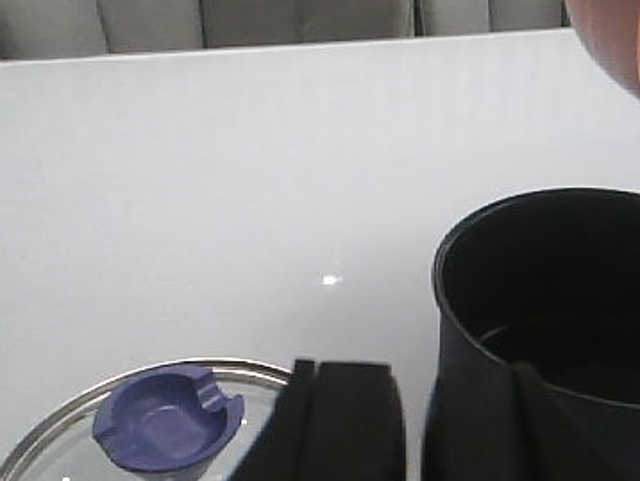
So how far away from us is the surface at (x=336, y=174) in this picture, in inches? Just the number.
26.5
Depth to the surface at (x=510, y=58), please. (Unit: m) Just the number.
0.865
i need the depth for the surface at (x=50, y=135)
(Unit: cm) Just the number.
73.7
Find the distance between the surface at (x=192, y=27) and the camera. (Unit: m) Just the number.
1.156
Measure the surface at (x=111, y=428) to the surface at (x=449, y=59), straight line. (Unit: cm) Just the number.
59.1
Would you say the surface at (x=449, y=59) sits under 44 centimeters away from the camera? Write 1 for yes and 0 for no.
0
